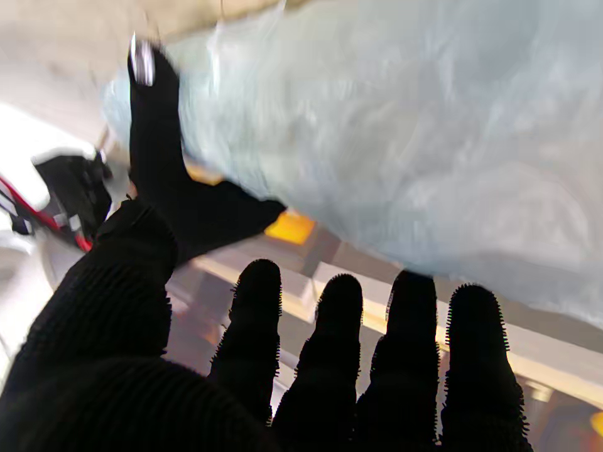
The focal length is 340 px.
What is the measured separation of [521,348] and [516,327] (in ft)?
0.081

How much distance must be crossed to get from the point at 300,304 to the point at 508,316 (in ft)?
0.979

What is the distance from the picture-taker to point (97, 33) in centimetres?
27.6

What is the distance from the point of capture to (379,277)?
51.9cm

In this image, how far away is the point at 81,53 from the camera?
32.4 centimetres

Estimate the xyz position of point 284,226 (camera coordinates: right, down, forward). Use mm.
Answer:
(-33, 1, 673)

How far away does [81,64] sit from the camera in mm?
353

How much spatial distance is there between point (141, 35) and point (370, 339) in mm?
428

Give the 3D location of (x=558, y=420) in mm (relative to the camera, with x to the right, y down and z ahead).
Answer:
(260, 197, 331)

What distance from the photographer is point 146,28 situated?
242 mm

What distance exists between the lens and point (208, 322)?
65.3cm

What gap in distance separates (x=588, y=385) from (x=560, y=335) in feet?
0.175

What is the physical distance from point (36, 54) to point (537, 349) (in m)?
0.635

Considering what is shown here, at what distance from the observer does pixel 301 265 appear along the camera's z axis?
0.604m

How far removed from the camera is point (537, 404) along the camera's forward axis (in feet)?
1.131

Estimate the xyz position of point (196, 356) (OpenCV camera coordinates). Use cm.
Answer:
(-19.4, 24.2, 62.9)

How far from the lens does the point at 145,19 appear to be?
0.231 meters
